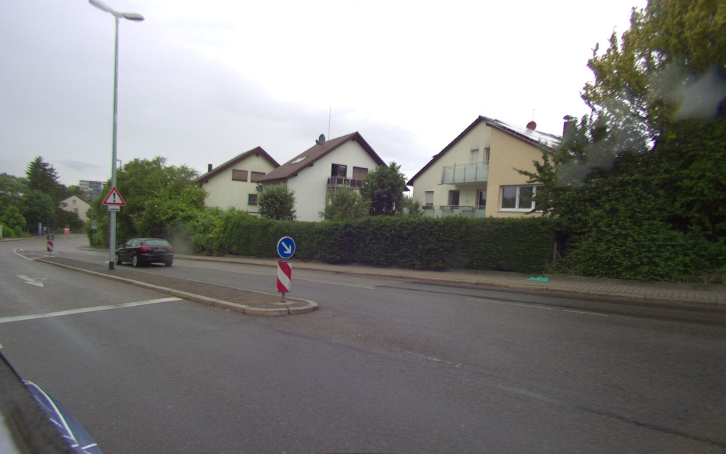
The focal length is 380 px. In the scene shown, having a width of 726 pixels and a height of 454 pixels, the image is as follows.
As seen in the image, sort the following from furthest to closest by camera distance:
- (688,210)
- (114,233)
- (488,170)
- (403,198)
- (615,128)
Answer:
1. (114,233)
2. (403,198)
3. (488,170)
4. (615,128)
5. (688,210)

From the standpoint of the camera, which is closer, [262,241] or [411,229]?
[411,229]

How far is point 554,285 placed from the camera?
11500 mm

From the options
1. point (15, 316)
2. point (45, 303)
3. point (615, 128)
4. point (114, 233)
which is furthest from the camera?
point (114, 233)

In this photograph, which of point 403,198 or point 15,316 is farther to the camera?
point 403,198

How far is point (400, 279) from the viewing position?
47.4 feet

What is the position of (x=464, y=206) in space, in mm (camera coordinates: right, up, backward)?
(7694, 1367, -27217)

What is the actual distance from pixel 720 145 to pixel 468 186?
56.1 feet

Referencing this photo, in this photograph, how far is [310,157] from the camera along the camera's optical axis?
4038 cm

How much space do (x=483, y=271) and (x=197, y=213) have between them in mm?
29208

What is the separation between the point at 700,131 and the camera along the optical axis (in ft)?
34.4

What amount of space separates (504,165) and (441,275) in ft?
35.5

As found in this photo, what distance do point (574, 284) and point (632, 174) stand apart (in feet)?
11.9

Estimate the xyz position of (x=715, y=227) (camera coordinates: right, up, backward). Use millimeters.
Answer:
(10852, -42, -11429)

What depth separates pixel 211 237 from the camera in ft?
92.2

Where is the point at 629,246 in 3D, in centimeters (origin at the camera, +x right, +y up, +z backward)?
(812, -61, -1126)

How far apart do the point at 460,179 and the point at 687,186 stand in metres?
15.4

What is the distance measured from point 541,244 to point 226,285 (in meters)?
10.6

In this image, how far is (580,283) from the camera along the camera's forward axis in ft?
38.1

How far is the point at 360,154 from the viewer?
3989 cm

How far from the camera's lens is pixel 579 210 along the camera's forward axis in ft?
40.5

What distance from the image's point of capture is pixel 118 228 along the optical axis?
44.4 metres

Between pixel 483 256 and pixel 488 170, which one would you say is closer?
pixel 483 256
